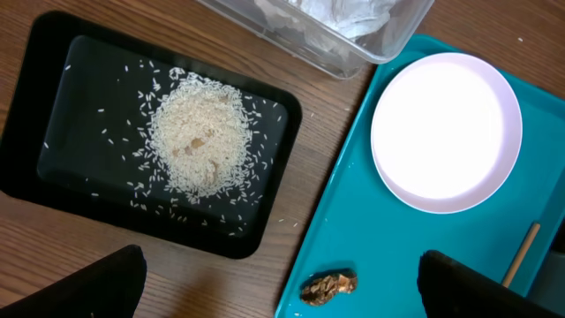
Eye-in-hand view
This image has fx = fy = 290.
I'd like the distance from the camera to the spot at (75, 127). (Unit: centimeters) 31.2 cm
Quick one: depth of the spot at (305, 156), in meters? 0.342 m
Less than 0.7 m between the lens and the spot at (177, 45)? Yep
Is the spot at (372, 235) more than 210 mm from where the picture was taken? Yep
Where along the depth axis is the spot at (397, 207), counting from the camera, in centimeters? 35.6 cm
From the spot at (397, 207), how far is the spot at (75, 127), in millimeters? 385 mm
